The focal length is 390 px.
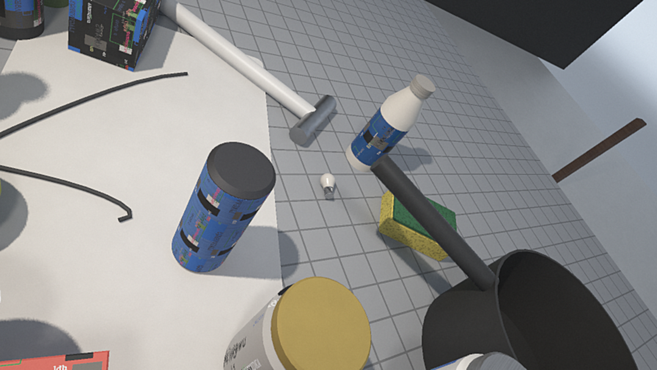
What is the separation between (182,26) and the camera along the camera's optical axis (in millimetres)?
551

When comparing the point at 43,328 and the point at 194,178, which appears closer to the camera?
the point at 43,328

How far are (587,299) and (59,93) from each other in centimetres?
63.1

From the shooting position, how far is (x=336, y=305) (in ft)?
0.913

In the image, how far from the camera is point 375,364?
40.1 centimetres

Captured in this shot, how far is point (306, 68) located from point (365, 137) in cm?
19.8

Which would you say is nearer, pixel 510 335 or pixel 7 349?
pixel 7 349

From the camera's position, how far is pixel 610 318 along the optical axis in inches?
17.67

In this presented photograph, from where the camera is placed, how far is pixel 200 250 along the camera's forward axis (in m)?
0.331

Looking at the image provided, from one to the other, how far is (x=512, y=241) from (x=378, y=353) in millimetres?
368

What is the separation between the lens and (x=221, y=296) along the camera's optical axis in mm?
362

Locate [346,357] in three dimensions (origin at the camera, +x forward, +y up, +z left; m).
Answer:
(0.259, -0.115, -0.012)

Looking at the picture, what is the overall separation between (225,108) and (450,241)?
323mm

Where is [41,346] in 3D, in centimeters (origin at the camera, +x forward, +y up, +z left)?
(27.9, -11.5, 20.5)

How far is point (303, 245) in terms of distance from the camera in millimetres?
444

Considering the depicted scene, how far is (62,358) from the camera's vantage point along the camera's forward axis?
6.23 inches
